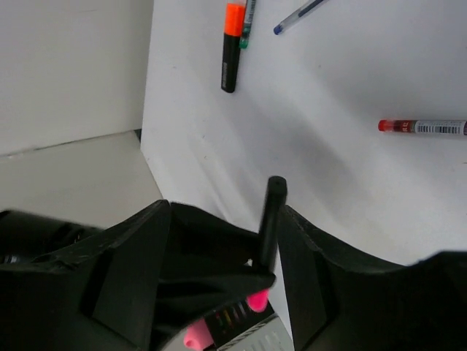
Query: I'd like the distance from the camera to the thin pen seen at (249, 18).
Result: about 331 millimetres
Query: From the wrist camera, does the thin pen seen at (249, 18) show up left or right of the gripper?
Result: right
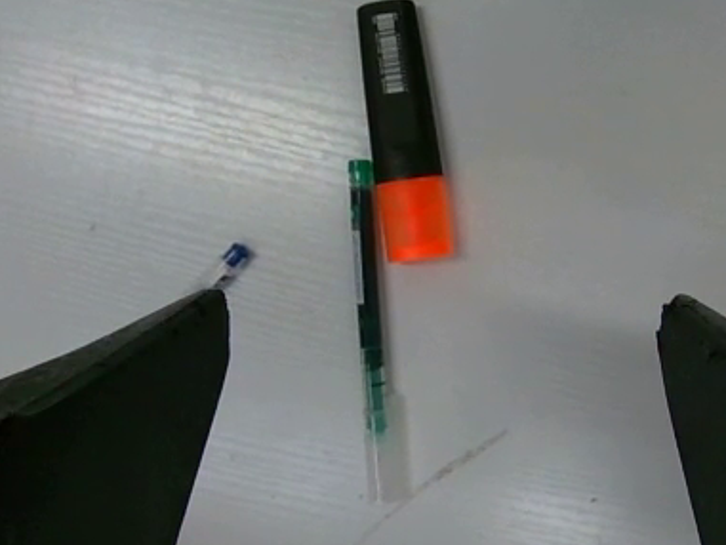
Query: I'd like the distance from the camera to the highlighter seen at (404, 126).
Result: about 295 millimetres
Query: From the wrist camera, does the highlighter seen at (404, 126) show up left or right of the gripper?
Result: left
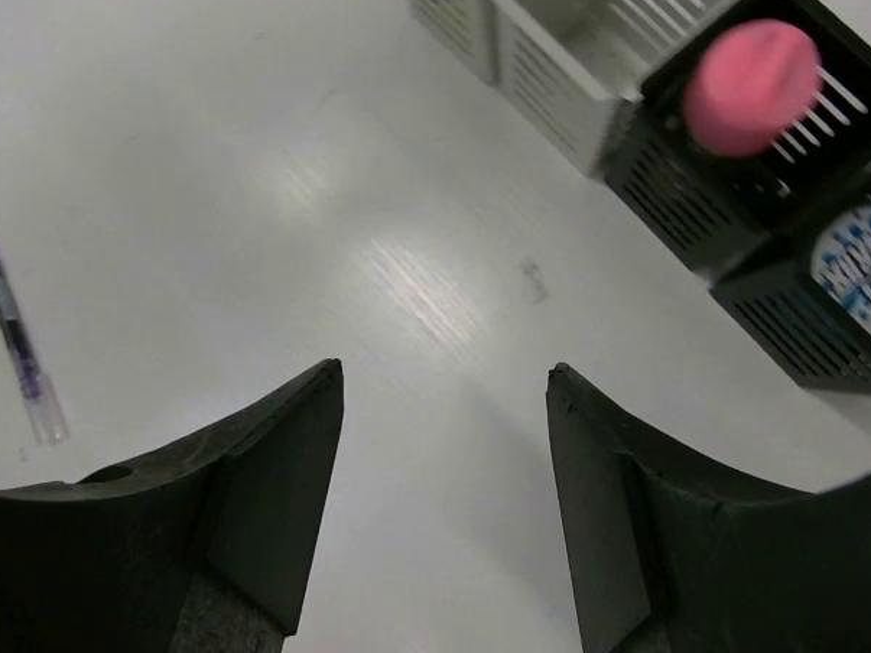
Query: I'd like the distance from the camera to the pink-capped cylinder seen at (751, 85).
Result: about 202 millimetres
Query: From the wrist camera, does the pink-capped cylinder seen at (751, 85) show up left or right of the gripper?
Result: right
